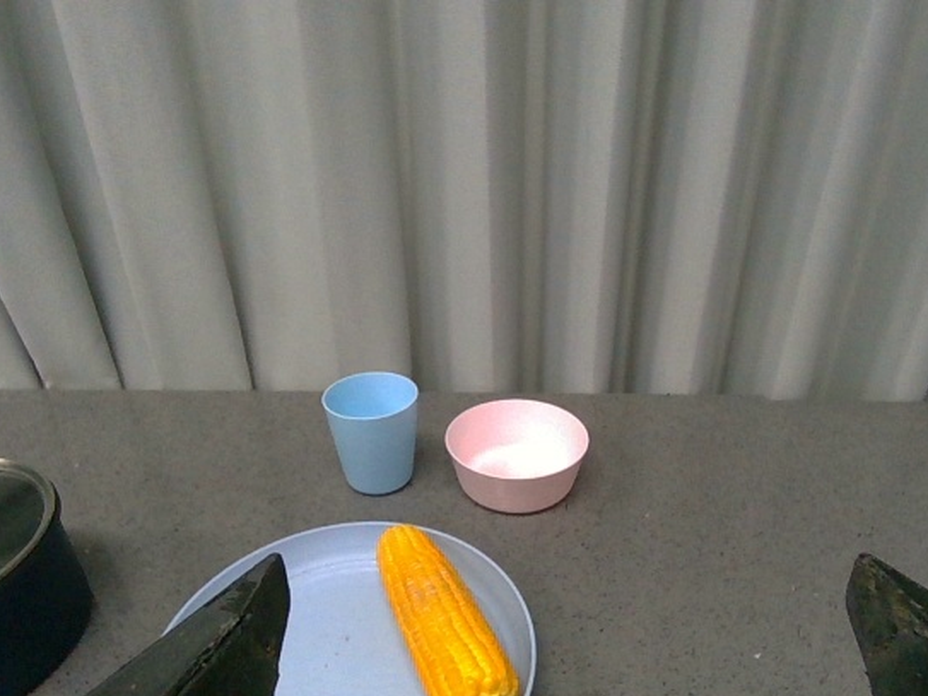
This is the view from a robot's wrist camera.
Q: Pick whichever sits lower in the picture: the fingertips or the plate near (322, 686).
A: the plate near (322, 686)
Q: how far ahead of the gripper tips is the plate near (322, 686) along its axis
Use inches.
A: 7.7 in
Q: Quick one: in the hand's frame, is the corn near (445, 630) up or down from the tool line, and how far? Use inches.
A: 8.9 in down
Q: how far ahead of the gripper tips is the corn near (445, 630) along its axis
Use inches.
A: 7.7 in
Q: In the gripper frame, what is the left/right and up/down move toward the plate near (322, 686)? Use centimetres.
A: 11.5 cm to the left / 27.3 cm down
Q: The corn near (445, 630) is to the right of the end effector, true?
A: no
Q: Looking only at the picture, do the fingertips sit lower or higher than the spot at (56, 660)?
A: higher
